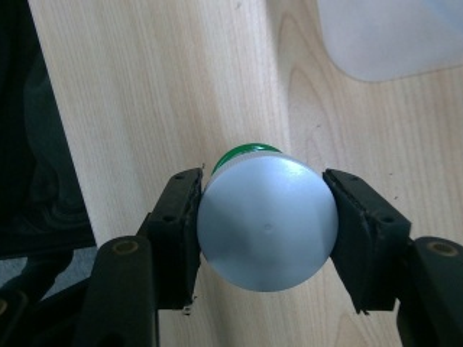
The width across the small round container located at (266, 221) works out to 3.9 cm.
